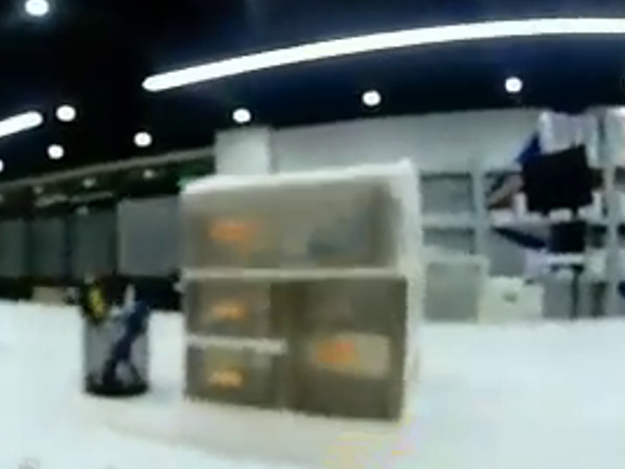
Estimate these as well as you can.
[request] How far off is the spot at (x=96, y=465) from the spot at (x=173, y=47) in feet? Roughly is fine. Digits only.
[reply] 14
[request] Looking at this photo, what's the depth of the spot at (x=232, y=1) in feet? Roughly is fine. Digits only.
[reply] 11
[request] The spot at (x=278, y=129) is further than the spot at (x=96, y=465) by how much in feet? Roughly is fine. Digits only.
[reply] 18
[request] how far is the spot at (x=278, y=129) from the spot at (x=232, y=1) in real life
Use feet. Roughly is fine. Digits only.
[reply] 9
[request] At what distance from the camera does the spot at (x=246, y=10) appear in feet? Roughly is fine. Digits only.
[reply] 11
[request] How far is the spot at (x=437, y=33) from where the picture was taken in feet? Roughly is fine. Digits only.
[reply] 11
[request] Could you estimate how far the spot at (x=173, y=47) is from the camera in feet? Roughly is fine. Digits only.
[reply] 13
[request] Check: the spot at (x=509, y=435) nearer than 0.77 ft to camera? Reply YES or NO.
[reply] NO
